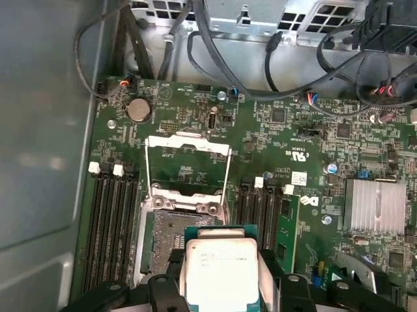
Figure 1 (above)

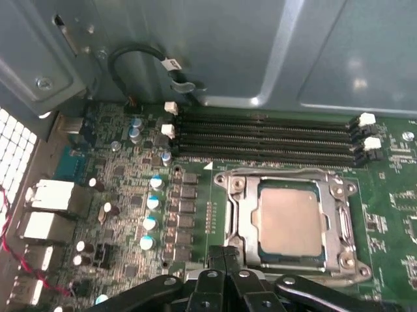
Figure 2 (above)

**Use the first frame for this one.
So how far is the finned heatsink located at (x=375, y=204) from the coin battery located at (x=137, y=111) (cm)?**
21.3

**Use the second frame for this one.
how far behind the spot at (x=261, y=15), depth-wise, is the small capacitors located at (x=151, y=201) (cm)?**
3.2

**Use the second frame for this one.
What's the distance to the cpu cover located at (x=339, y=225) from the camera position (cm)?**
16.9

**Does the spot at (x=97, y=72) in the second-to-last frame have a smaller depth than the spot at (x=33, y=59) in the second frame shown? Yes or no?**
no

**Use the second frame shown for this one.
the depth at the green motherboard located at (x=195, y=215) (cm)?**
17.8

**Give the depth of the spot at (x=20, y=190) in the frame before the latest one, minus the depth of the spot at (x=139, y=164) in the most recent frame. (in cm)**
-4.0

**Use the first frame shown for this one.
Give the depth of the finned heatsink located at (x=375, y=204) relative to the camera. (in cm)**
20.9

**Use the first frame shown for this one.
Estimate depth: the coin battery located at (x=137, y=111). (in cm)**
22.4

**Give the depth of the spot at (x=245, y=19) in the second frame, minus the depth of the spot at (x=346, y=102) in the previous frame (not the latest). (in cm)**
-8.3

